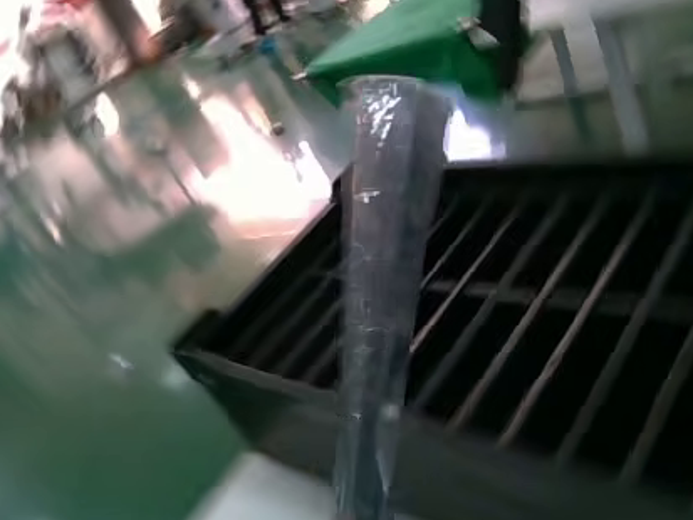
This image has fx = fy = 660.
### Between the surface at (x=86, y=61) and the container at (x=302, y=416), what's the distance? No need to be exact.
About 4.32 meters, straight-line.

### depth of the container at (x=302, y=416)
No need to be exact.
I'd say 0.52 meters.

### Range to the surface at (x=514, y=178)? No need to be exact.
Roughly 0.64 meters.

